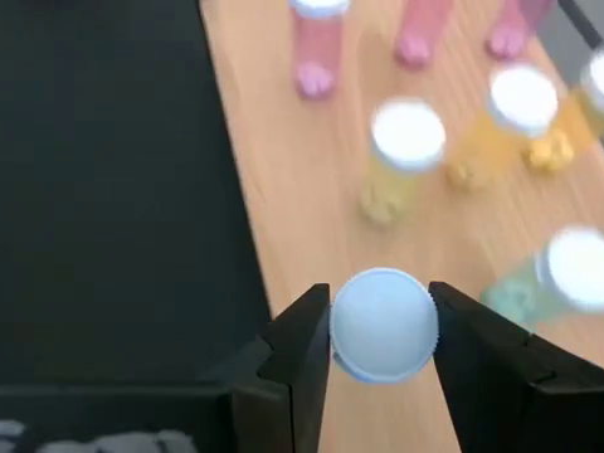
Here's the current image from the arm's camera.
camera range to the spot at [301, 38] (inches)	7.5
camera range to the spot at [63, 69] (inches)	11.5
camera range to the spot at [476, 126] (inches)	6.7
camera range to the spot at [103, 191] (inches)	10.0
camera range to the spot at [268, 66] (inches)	9.2
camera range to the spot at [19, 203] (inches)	9.9
